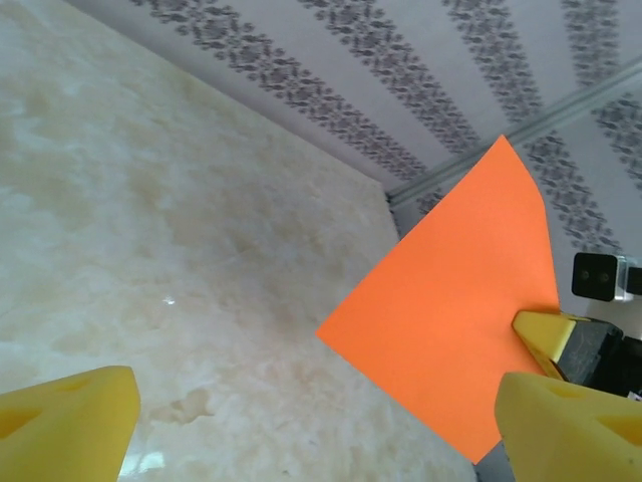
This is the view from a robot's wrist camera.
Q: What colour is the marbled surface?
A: Cream with beige patches
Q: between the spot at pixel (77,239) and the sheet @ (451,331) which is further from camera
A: The spot at pixel (77,239).
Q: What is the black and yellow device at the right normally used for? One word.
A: Gripping
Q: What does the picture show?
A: A flat orange sheet is held by a yellow-tipped black gripper above a glossy marbled surface, with patterned panels behind it and blurry yellow gripper fingers at the bottom edges.
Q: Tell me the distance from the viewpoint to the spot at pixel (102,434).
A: Approx. 8.0 cm.
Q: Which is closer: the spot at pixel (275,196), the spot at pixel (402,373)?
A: The spot at pixel (402,373).
